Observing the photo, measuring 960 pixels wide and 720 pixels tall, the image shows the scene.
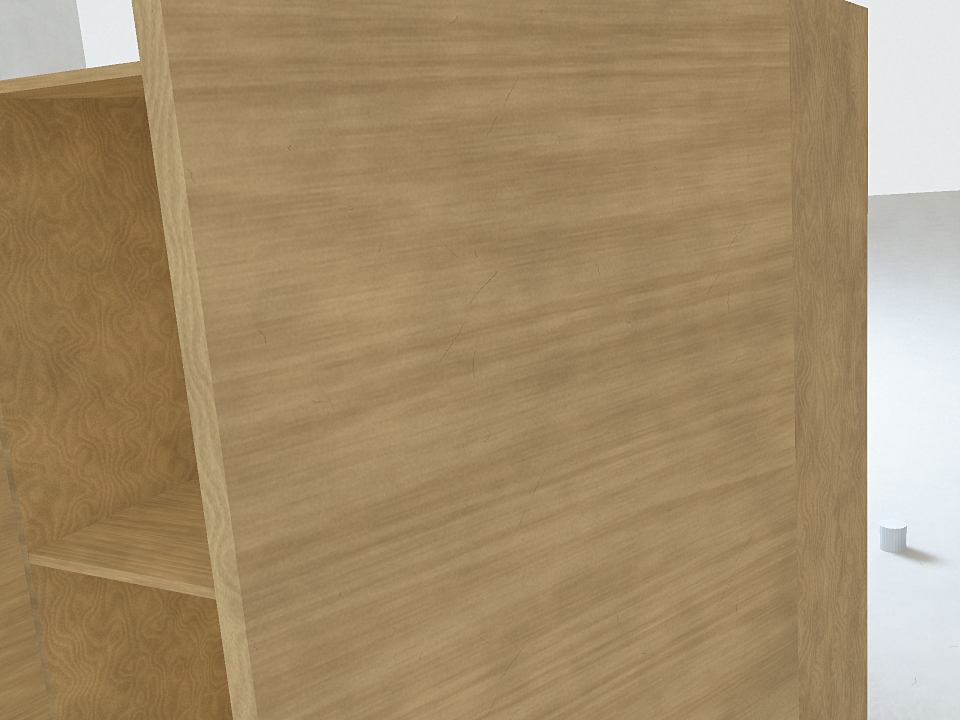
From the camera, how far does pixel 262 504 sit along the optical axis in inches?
9.24

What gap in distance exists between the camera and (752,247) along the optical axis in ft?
1.109

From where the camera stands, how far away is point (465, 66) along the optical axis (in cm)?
25.6

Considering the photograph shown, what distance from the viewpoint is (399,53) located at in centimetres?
24.4

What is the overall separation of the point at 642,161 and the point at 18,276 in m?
0.421

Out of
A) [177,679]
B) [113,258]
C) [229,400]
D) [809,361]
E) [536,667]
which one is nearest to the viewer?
[229,400]

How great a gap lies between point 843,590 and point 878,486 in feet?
2.914

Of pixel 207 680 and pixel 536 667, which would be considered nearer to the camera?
pixel 536 667

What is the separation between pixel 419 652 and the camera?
26.9 cm

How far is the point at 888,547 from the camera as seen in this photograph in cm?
114.2

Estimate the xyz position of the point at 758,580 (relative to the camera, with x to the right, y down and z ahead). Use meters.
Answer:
(0.095, 0.075, 0.362)

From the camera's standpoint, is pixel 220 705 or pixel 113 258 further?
pixel 220 705

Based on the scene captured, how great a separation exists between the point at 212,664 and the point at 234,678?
1.734ft

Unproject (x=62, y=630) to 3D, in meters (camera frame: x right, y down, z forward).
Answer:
(-0.248, 0.160, 0.627)

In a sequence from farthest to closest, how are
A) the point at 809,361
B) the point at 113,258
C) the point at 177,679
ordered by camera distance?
the point at 177,679
the point at 113,258
the point at 809,361

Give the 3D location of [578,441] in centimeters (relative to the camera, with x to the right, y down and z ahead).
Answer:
(2.8, 2.3, 29.7)

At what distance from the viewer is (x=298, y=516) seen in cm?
24.1

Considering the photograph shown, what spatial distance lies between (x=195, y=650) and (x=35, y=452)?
0.648 ft

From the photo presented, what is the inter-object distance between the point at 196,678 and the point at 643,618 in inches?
19.32

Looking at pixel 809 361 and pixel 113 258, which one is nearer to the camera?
pixel 809 361

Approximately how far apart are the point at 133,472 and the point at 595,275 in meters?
0.463

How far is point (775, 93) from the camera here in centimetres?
33.6

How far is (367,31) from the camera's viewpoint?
0.238 m
